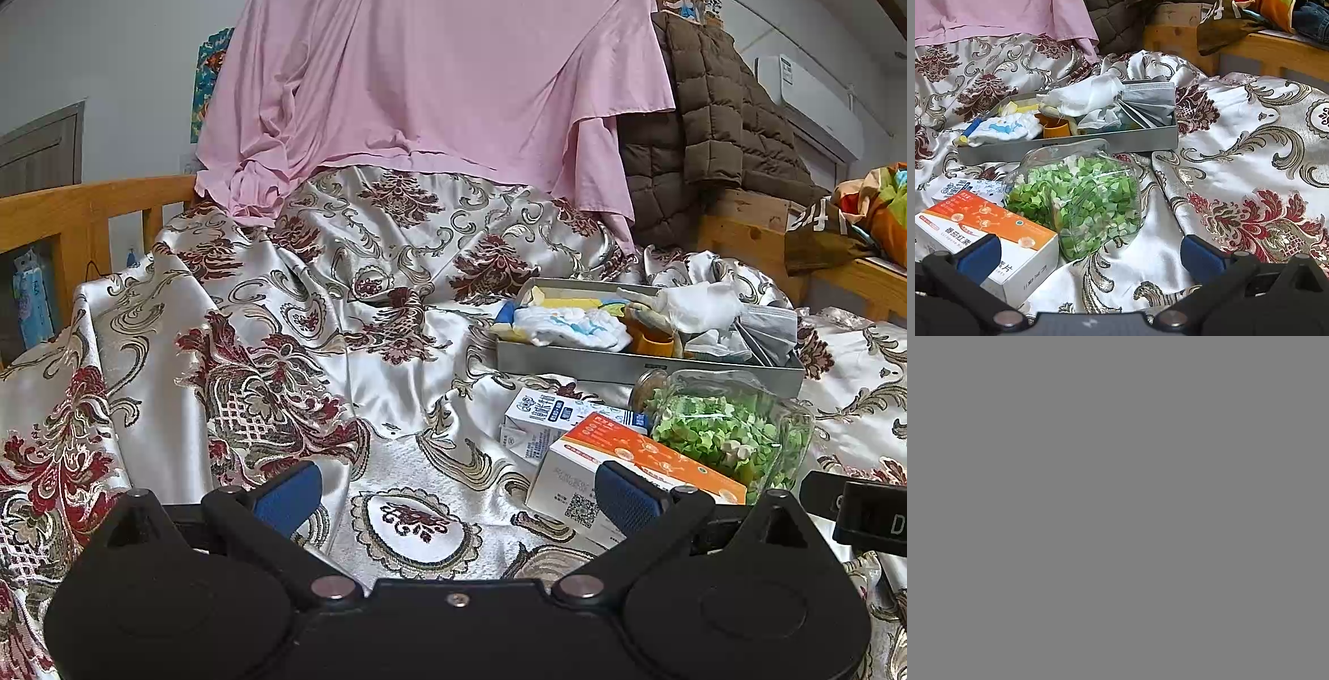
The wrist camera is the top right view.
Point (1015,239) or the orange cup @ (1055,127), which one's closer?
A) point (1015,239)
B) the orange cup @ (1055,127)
A
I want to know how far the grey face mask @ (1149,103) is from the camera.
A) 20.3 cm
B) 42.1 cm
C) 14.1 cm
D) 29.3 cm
B
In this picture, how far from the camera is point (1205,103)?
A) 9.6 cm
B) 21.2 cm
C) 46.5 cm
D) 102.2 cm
C
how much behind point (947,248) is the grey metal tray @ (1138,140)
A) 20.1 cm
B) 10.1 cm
A
